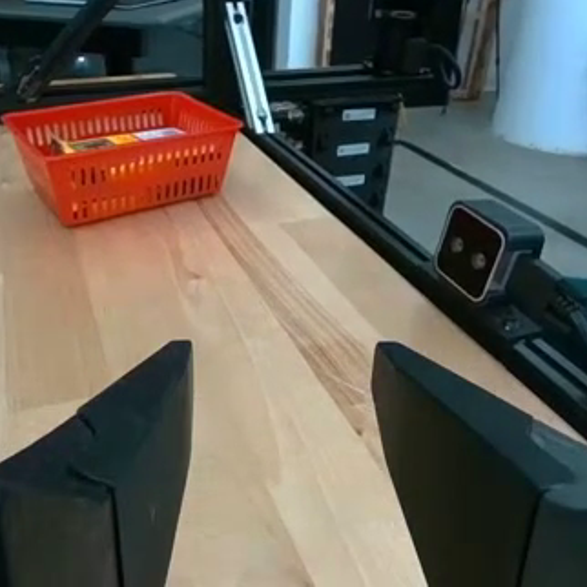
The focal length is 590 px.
Prompt: How far ahead, along the approach direction, is the red basket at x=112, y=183 from the gripper fingers?
Response: approximately 0.37 m

Prompt: Relative to the gripper, is the red basket on the left? Yes or no?
Response: yes

